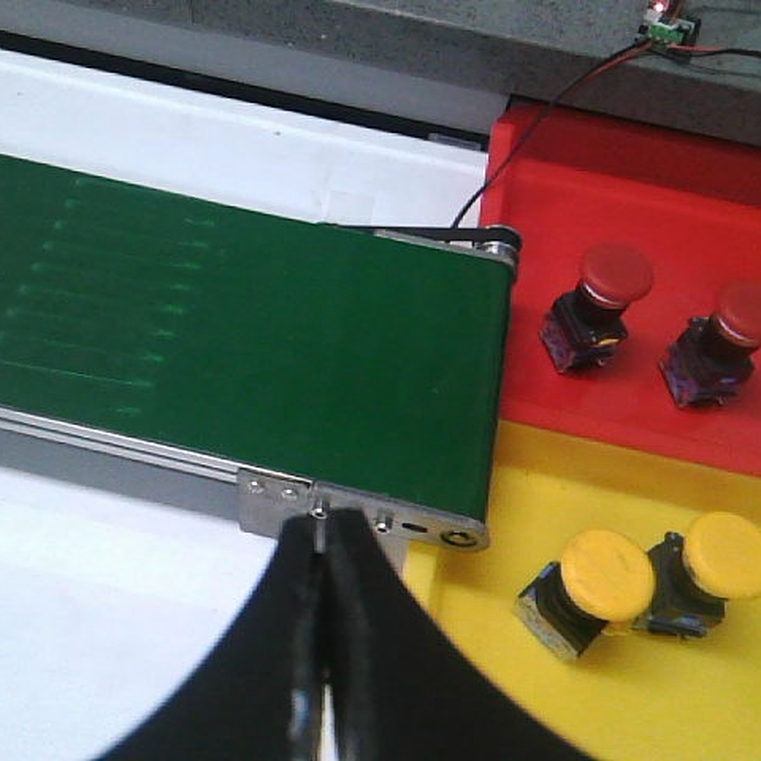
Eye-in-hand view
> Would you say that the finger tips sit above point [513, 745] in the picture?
yes
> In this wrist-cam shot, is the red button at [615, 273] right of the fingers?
yes
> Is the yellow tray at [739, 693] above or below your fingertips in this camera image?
below
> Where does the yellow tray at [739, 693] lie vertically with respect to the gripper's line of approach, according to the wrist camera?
down 20.4 cm
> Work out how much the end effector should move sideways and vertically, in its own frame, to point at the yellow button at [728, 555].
right 16.7 cm; down 11.9 cm
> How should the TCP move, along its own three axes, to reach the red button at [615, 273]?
right 15.0 cm; down 2.8 cm; forward 30.0 cm
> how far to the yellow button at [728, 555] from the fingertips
27.3 cm
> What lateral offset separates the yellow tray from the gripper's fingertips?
right 19.4 cm
